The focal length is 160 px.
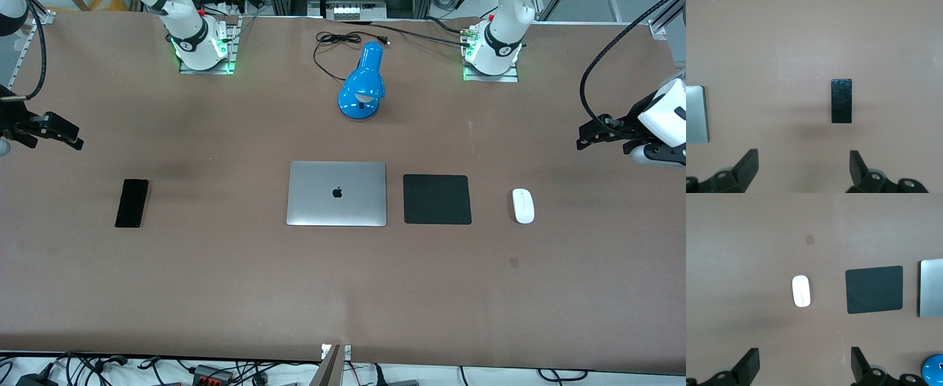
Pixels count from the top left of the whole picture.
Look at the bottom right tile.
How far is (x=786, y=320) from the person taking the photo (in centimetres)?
57.5

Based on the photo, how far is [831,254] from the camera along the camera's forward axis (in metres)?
0.538

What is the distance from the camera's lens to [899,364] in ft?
2.008

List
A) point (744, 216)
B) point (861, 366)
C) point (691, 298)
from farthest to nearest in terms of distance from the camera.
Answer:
point (691, 298), point (744, 216), point (861, 366)

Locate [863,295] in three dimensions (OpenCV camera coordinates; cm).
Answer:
(17.2, 1.6, 56.2)

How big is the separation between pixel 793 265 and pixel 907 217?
1.376 feet

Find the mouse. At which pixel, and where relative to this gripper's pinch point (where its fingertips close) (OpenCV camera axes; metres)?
(801, 291), offset (-0.040, -0.061, 0.383)

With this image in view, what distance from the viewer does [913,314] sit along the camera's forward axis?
0.578 metres

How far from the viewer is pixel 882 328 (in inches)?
23.04

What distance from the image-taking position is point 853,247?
535 mm

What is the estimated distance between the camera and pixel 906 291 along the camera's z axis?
56.3cm

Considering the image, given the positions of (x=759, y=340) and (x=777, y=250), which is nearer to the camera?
(x=777, y=250)

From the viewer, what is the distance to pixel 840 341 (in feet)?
1.939

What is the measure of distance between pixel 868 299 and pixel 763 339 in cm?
41.8

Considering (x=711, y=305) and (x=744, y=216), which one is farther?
(x=711, y=305)

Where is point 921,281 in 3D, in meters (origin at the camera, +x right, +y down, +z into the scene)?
(0.379, -0.036, 0.553)

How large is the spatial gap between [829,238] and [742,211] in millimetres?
301

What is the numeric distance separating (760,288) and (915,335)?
607 millimetres
